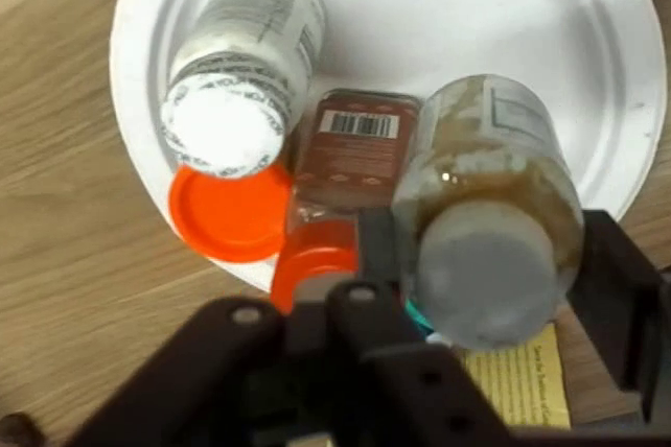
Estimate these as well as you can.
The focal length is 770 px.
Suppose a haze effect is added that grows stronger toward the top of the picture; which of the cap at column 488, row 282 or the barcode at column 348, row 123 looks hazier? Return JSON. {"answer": "the barcode"}
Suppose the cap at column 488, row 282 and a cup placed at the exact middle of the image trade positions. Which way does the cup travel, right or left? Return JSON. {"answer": "right"}
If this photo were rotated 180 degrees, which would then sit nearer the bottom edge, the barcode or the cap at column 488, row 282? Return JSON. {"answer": "the barcode"}
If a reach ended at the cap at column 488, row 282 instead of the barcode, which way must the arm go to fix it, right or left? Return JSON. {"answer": "left"}
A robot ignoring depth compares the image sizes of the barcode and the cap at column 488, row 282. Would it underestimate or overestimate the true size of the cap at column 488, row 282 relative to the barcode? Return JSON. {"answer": "overestimate"}
